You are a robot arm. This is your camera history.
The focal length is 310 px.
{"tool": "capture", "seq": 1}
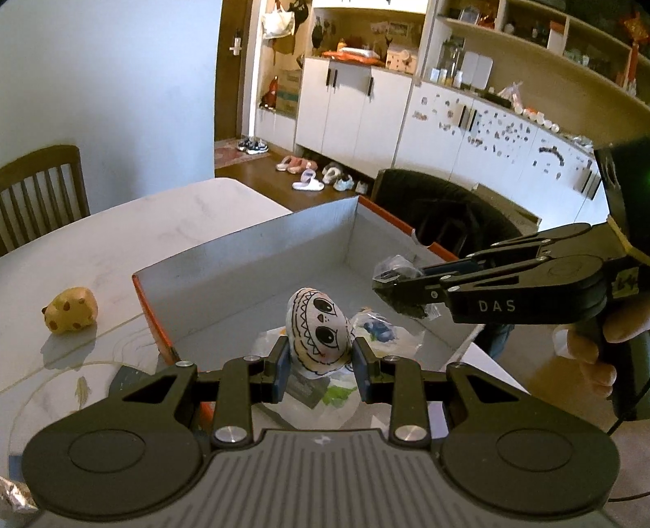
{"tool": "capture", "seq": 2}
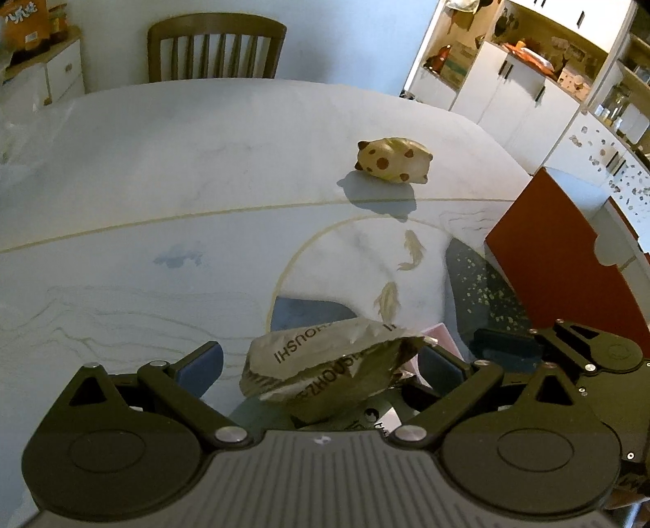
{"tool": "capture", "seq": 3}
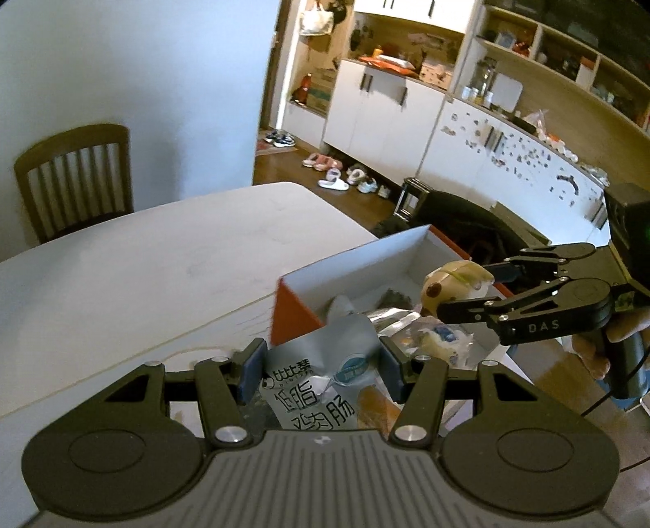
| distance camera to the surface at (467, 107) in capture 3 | 157.4 cm |
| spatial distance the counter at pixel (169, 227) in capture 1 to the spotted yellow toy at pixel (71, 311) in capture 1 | 22.6 cm |
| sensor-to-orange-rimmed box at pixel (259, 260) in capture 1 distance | 31.1 cm |
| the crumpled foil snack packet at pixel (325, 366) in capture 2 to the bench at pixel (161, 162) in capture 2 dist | 24.4 cm |
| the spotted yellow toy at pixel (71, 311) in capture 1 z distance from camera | 24.6 cm |
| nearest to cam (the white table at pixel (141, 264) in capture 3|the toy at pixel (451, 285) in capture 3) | the toy |
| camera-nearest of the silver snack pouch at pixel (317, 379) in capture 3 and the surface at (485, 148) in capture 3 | the silver snack pouch at pixel (317, 379) in capture 3 |
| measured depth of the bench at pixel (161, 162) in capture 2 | 24.8 cm |
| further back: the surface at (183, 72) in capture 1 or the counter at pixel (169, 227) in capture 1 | the surface at (183, 72) in capture 1 |
